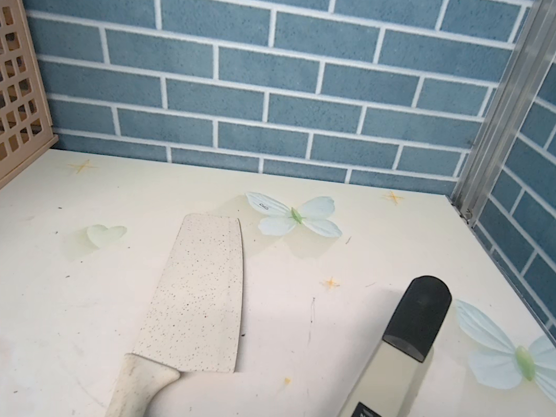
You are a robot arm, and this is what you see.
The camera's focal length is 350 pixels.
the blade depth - 10 inches
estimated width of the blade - 3 inches
